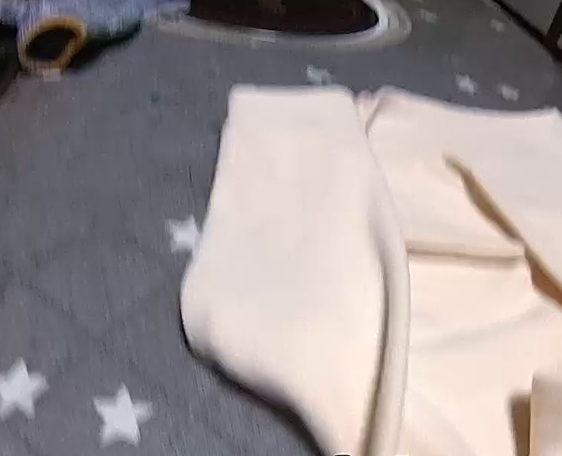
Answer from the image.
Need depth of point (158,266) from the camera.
25.5 cm
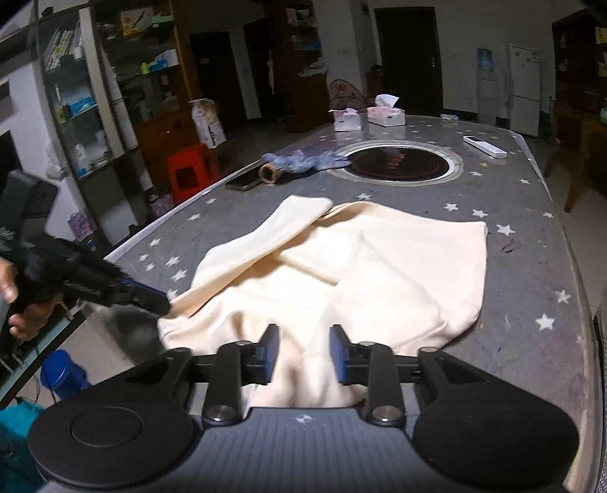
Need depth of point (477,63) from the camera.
296.5 cm
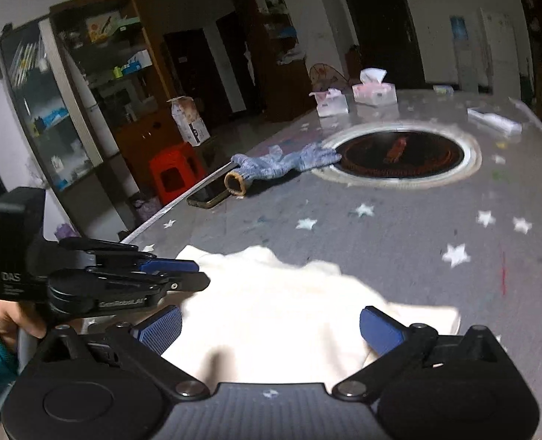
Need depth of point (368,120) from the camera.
60.0 cm
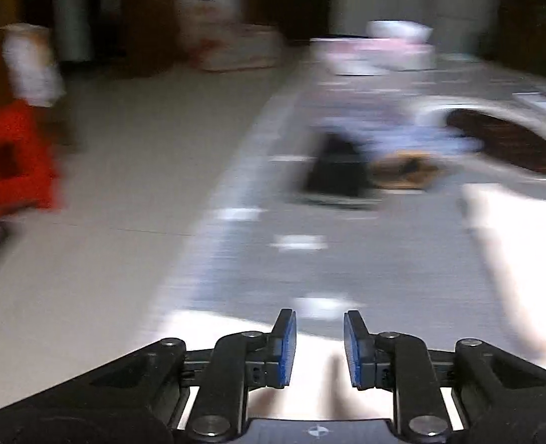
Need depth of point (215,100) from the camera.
259.7 cm
